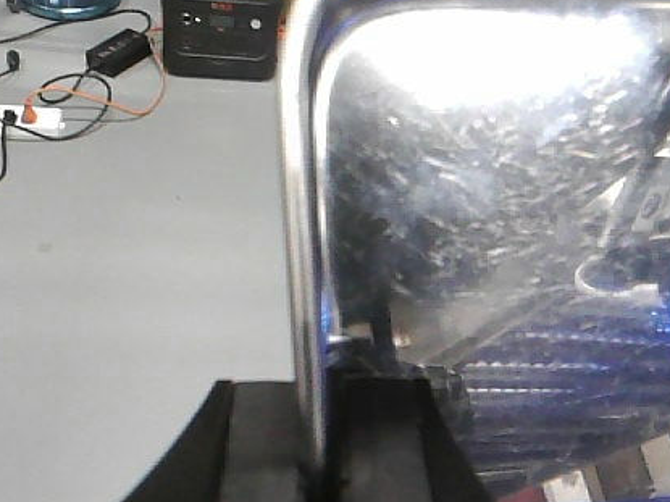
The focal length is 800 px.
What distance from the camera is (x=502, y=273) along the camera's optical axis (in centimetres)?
17.0

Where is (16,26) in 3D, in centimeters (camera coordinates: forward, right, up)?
(222.0, -90.4, 63.8)

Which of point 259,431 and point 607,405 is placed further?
point 607,405

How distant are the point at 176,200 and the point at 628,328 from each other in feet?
5.762

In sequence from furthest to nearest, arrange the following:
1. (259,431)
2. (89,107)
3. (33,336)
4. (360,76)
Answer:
(89,107)
(33,336)
(360,76)
(259,431)

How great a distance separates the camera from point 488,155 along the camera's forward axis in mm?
164

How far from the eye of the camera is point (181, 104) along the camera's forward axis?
7.161 ft

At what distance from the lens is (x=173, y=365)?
1572mm

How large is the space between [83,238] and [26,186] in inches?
7.60

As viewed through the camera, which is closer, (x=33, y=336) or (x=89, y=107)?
(x=33, y=336)

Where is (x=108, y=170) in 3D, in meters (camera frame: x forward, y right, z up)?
(1.867, -0.535, 0.191)

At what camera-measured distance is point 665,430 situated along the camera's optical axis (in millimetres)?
203

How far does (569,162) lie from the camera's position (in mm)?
168

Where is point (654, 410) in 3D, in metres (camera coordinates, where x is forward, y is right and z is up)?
(0.196, 0.075, -0.037)

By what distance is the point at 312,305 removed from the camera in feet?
0.375

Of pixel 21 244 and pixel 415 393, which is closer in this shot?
pixel 415 393

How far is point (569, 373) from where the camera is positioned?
0.185 meters

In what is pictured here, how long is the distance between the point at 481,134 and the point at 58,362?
4.607 feet

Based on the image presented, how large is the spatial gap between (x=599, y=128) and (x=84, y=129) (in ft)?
6.209

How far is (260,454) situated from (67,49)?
2.247 meters

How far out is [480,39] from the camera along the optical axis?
0.160 m

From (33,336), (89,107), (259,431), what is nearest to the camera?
(259,431)

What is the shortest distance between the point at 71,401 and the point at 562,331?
1.348 m
